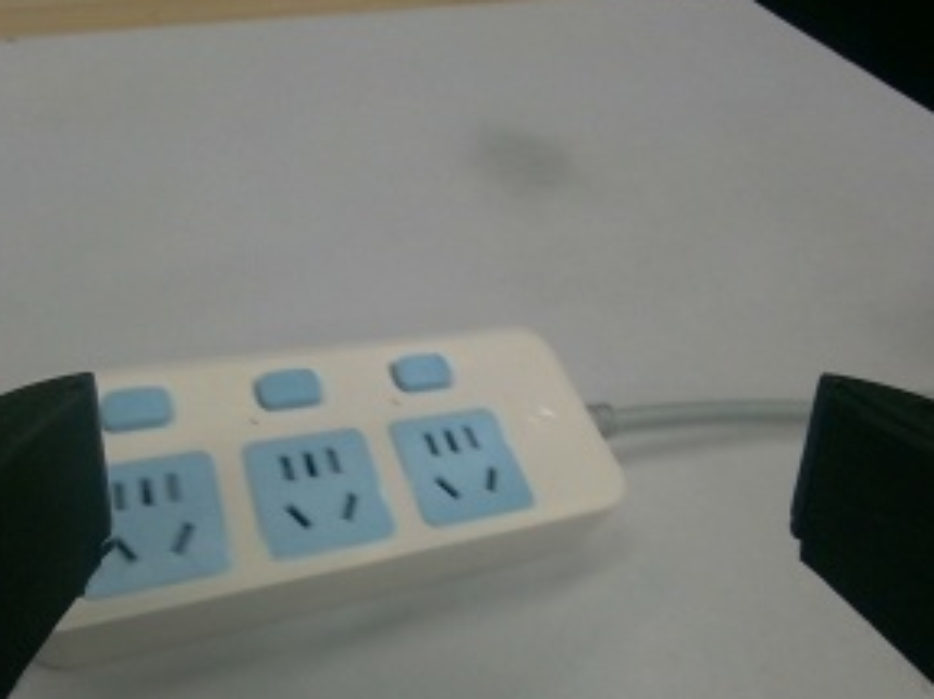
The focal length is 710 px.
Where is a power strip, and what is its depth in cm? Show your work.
Pixel: (331, 475)
Edges: (280, 354), (339, 598)
Apparent size = √((339 - 280)² + (598 - 354)²) = 251 px
Actual size ≈ 7.1 cm
Depth = focal length × actual size / apparent size = 710 × 7.1 / 251 = 20.1 cm
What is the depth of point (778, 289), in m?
0.342
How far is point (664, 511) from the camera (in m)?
0.246
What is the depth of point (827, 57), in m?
0.546
